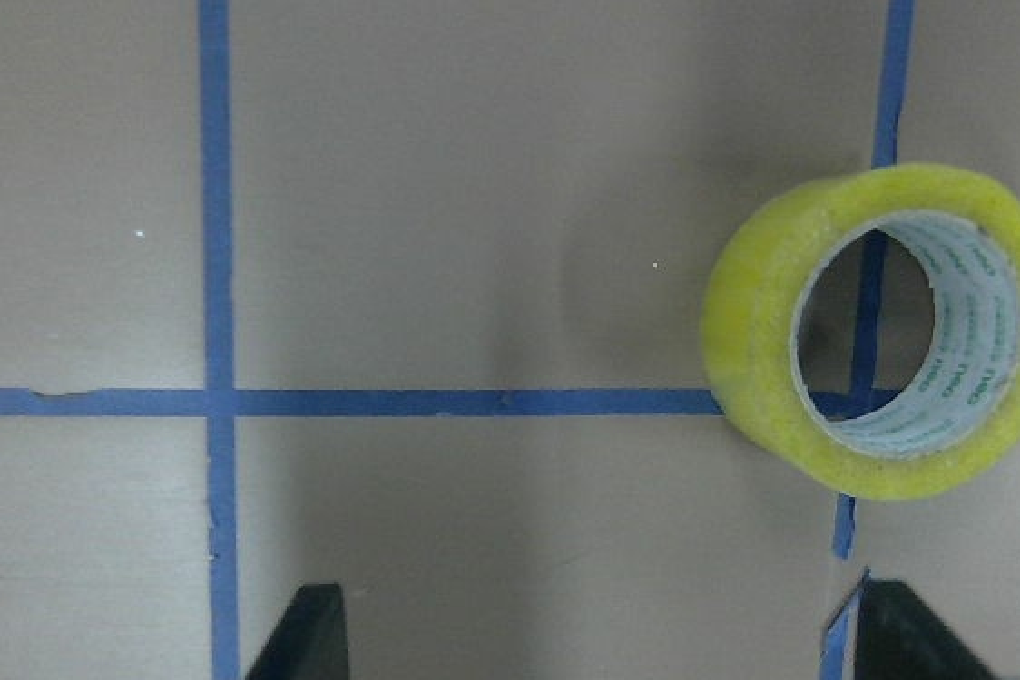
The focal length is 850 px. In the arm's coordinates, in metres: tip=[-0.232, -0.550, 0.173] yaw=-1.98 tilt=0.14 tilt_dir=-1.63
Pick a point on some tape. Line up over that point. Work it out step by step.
Tape: at (977, 394)
Going straight down, the gripper lands at: (522, 438)
Error right in the image ≈ 0.159 m
Error up in the image ≈ 0.016 m
Image right, in the arm's axes = (cos(yaw), sin(yaw)) = (cos(-1.98), sin(-1.98)) = (-0.398, -0.917)
Image up, in the arm's axes = (-sin(yaw), cos(yaw)) = (0.917, -0.398)
Move = error right × image right + error up × image up = 0.159 × (-0.398, -0.917) + 0.016 × (0.917, -0.398) = (-0.049, -0.152) m
New position = tip + move = (-0.232, -0.550) + (-0.049, -0.152) = (-0.281, -0.702) m
Length of the move = √((-0.049)² + (-0.152)²) = 0.160 m
Already lined up (within 0.02 m)? 0.160 ≥ 0.02, so no
